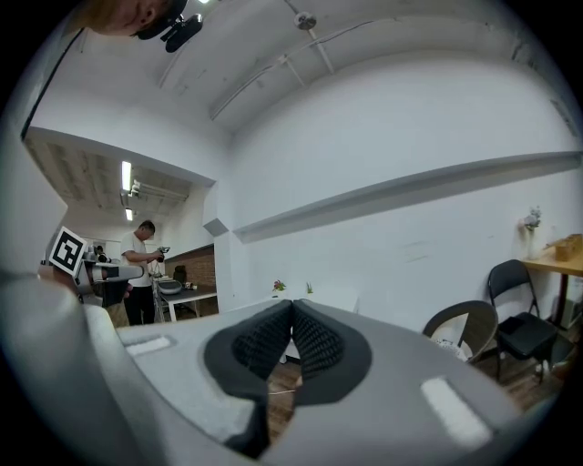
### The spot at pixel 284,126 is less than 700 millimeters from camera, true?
No

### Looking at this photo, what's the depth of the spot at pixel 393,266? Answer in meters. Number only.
0.822

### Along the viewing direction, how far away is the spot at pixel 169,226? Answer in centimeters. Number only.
388.4

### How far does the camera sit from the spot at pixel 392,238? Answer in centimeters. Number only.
85.1

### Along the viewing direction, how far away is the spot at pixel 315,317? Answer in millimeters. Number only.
81

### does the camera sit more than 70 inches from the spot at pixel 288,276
No

